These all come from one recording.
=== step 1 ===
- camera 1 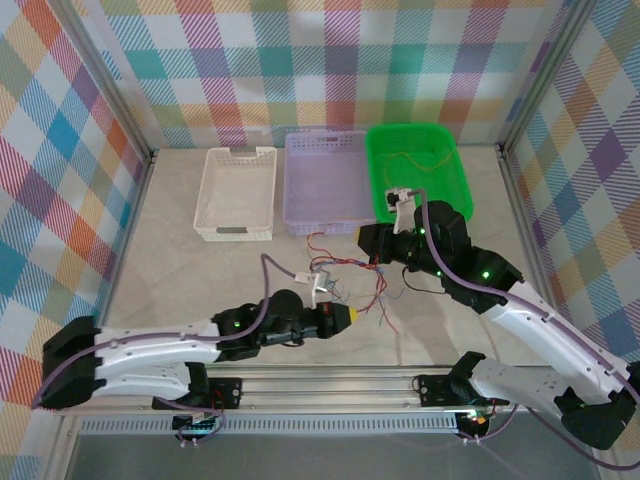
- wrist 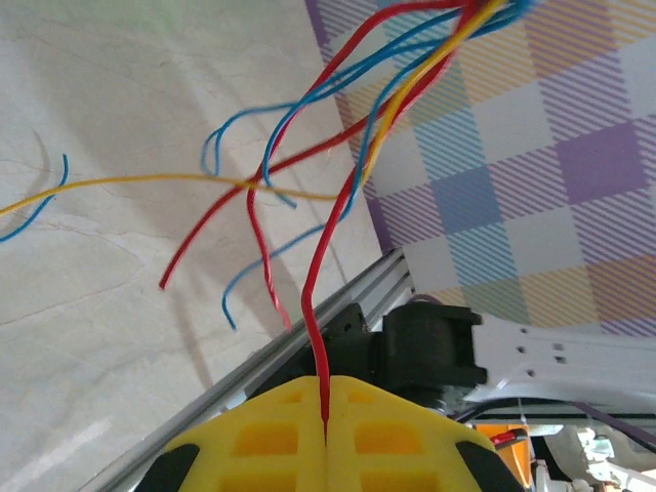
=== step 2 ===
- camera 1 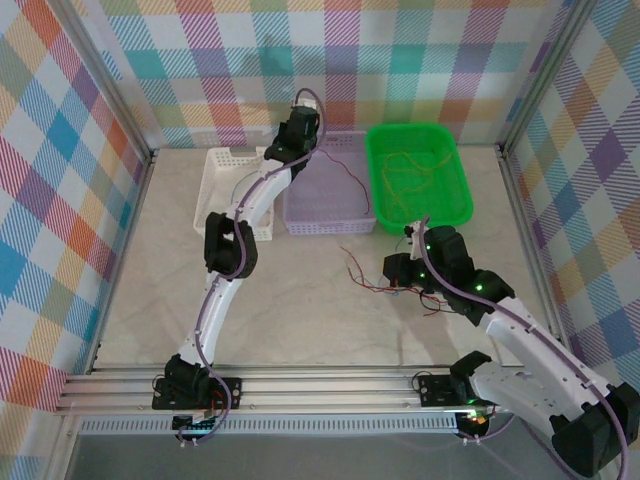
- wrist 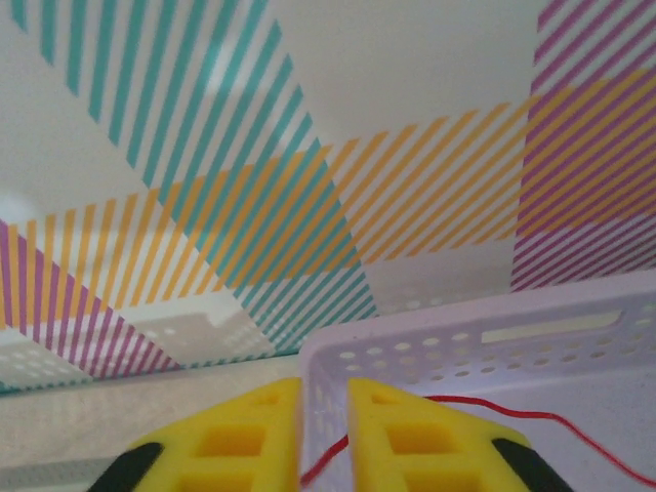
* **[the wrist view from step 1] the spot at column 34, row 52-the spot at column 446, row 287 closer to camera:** the spot at column 34, row 52
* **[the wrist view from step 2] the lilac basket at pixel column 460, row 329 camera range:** 199 millimetres
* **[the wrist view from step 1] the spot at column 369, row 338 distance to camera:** 369 millimetres
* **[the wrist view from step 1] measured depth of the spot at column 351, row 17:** 616 millimetres
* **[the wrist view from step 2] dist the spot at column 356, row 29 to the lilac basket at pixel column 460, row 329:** 143 millimetres
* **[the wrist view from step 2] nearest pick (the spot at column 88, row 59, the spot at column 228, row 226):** the spot at column 88, row 59
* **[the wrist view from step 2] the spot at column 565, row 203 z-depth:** 203 millimetres
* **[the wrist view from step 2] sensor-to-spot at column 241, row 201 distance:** 201 millimetres
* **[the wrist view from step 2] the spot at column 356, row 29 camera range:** 140 millimetres
